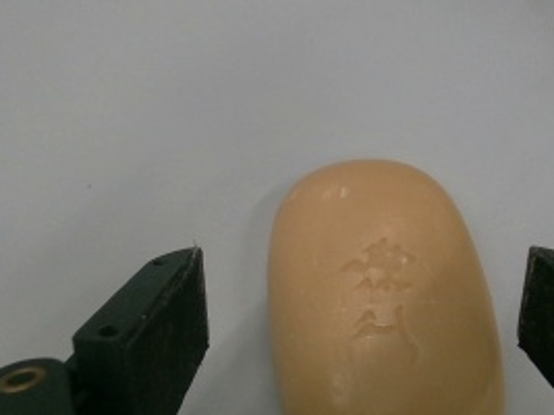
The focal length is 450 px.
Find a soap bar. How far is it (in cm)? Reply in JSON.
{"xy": [386, 357], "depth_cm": 10.7}
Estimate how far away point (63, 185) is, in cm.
15.0
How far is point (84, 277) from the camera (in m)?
0.138
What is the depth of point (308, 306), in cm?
11.5
